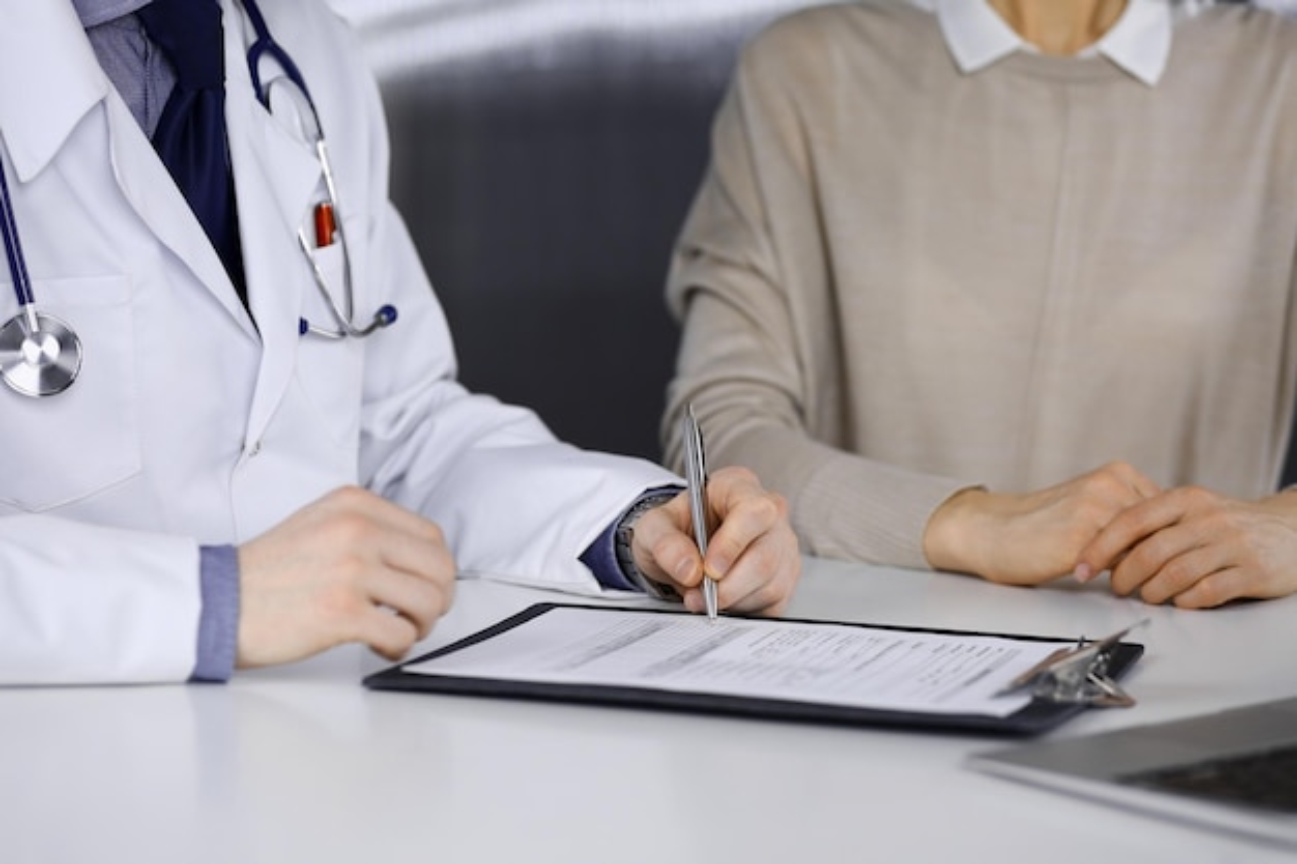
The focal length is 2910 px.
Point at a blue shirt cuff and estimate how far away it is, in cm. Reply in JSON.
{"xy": [218, 614], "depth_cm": 144.3}
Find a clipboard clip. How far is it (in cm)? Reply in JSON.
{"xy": [1078, 674], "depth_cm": 139.1}
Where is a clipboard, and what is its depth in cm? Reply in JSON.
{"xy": [742, 703], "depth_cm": 136.5}
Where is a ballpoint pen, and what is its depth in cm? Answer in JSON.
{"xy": [699, 500], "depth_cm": 160.0}
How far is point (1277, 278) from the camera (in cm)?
214.0
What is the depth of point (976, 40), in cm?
220.2
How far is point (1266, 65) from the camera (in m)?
2.172
